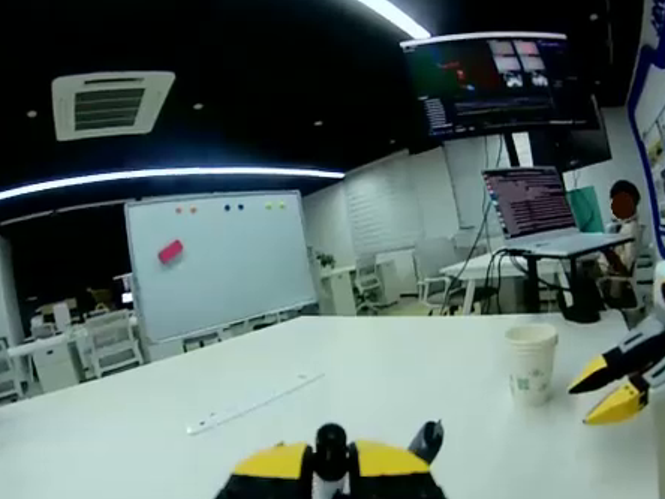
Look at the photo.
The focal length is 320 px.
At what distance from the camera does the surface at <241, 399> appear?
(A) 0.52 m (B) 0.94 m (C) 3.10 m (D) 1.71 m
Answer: (A)
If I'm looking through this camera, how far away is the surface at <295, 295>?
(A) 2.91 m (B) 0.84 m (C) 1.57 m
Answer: (C)
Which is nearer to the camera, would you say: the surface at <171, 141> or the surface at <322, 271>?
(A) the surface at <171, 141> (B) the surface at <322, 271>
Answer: (A)
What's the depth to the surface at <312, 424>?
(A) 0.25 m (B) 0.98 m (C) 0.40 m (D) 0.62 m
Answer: (C)
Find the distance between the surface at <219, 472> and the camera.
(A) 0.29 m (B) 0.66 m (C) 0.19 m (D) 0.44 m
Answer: (A)
